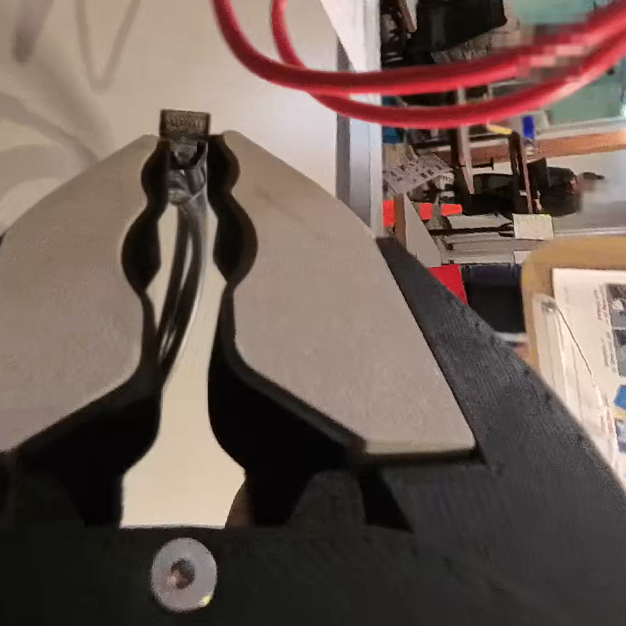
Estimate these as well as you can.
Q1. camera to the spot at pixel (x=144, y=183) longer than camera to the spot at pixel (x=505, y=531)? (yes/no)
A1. yes

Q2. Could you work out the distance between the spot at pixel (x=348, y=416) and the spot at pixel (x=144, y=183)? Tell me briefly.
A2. 5.9 cm

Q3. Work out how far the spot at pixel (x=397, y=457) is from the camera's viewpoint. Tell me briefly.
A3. The camera is 7.2 cm from the spot at pixel (x=397, y=457).

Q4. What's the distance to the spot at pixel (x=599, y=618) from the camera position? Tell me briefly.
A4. Estimated at 6.5 cm.

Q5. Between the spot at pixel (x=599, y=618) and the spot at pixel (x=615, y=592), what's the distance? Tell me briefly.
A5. Best guess: 0.3 cm.

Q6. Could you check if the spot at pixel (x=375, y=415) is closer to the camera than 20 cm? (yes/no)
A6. yes

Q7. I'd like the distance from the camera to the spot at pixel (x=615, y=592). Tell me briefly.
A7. Approximately 6.7 cm.

